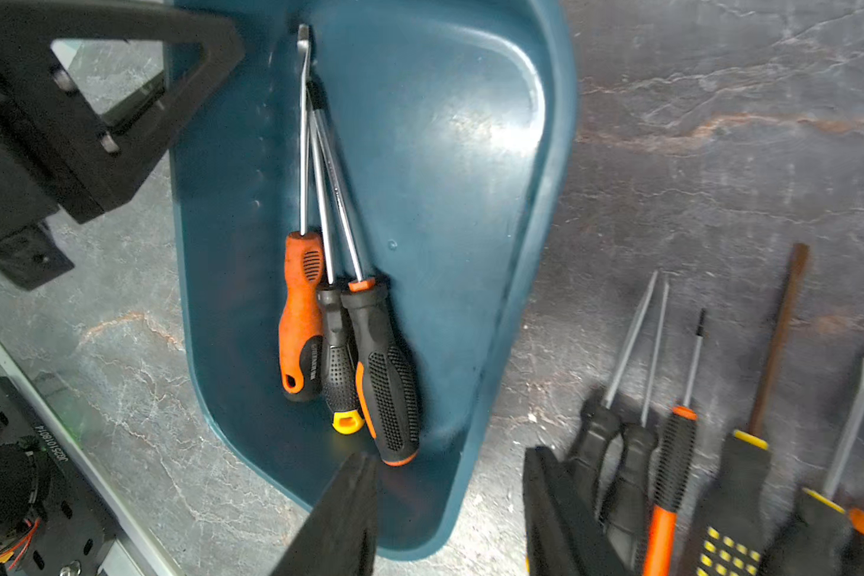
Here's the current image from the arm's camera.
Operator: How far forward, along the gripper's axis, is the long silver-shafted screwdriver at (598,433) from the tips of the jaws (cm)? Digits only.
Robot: 8.0
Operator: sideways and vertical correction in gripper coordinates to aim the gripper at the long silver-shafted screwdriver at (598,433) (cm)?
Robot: right 7.6 / down 7.6
